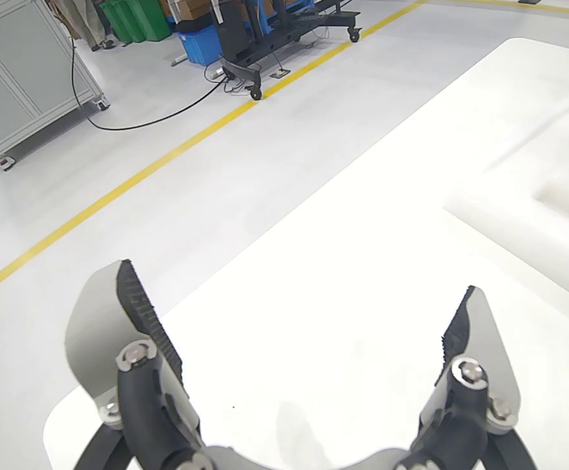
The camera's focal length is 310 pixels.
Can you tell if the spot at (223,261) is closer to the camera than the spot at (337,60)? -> Yep.
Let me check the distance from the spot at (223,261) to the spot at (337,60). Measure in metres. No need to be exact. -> Approx. 1.8 m.
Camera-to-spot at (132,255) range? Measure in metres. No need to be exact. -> Approx. 1.3 m.
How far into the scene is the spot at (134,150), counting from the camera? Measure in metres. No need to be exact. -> Approx. 2.0 m.
